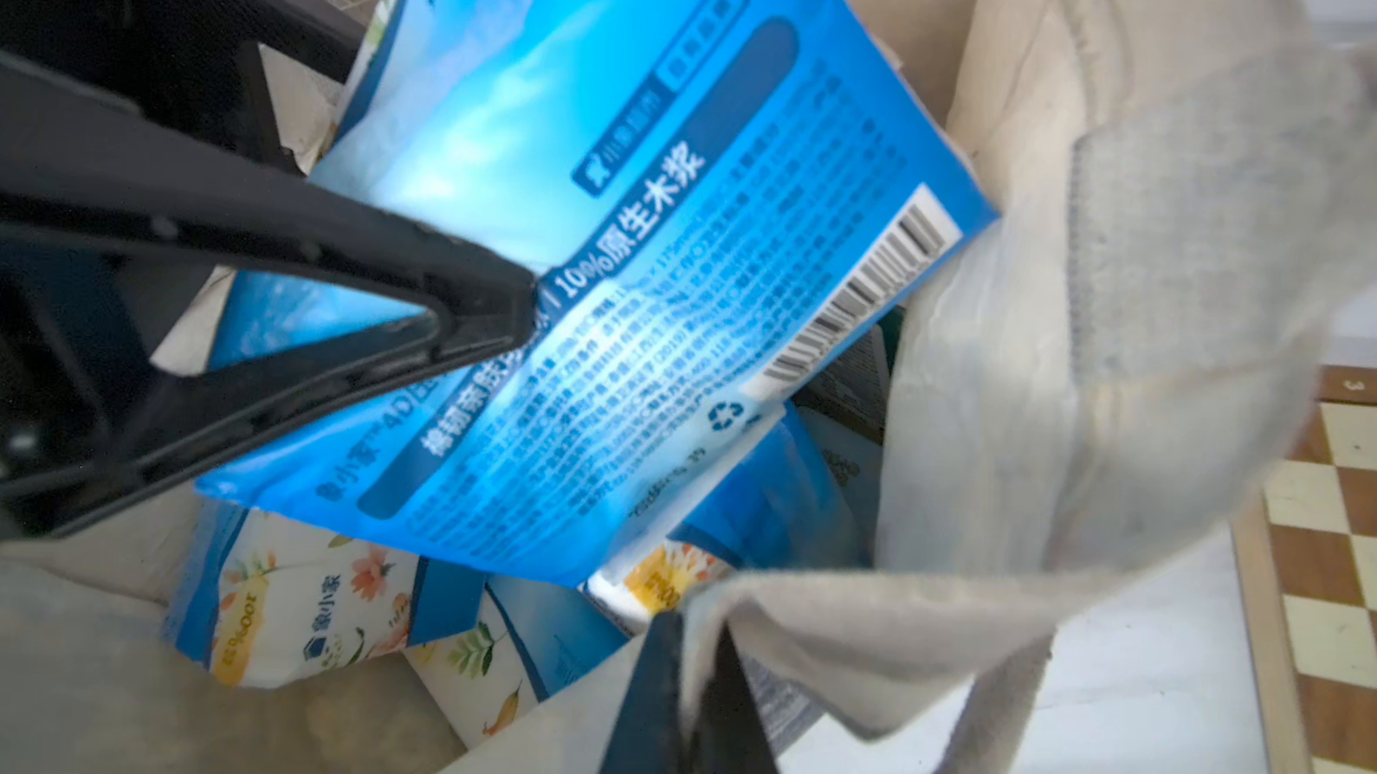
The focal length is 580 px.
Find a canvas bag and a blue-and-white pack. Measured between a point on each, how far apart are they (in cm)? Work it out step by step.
Canvas bag: at (1214, 170), depth ≈ 6.8 cm
Blue-and-white pack: at (625, 93), depth ≈ 8.8 cm
Difference across the image ≈ 7.3 cm
Depth difference = 8.8 - 6.8 = 2.0 cm
Distance = √(difference across the image² + depth difference²) = √(7.3² + 2.0²) = 7.6 cm
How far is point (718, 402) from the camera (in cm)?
11.7
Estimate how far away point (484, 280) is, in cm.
9.3
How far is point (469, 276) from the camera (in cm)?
9.2
